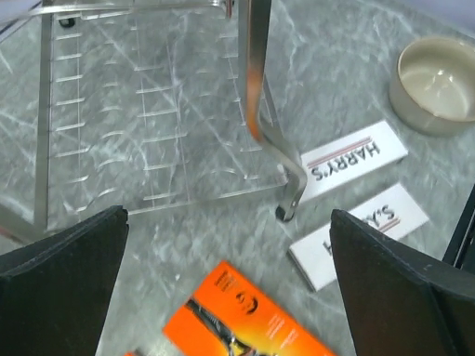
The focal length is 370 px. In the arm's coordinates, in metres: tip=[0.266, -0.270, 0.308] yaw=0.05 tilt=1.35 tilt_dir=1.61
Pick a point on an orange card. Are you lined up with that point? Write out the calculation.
Orange card: pixel (230, 328)
Going straight down, the gripper lands at: (229, 303)
Error right in the image ≈ 0.001 m
Error up in the image ≈ -0.025 m
Image right, in the arm's axes = (cos(yaw), sin(yaw)) = (cos(0.05), sin(0.05)) = (0.999, 0.050)
Image up, in the arm's axes = (-sin(yaw), cos(yaw)) = (-0.050, 0.999)
Move = error right · image right + error up · image up = 0.001 · (0.999, 0.050) + (-0.025) · (-0.050, 0.999) = (0.002, -0.025) m
Target = tip + move = (0.266, -0.270) + (0.002, -0.025) = (0.268, -0.295) m
Distance to move = √(0.002² + (-0.025)²) = 0.025 m
Lined up (within 0.02 m)? 0.025 ≥ 0.02, so no
